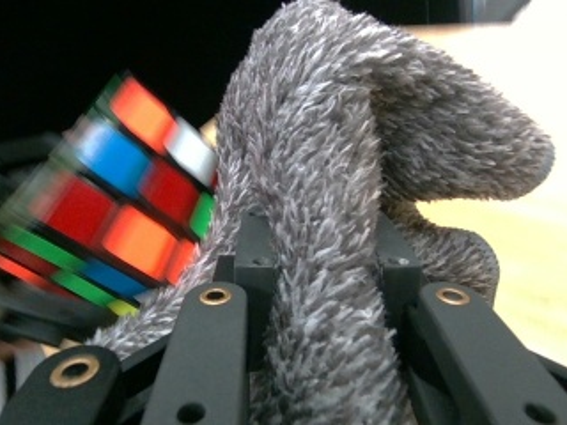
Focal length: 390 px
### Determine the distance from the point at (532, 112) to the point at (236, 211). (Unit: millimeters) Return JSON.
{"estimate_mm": 354}

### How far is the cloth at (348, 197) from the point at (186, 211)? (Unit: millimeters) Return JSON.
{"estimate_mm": 100}

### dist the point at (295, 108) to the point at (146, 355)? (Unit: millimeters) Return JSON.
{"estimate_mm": 56}

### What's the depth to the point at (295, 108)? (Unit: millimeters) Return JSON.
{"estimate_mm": 81}

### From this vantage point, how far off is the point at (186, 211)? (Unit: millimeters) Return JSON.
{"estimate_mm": 161}

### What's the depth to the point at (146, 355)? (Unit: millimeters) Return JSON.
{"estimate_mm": 69}

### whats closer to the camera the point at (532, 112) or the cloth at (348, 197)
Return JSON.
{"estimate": "cloth at (348, 197)"}

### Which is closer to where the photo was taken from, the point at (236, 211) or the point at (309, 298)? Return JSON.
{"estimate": "point at (309, 298)"}

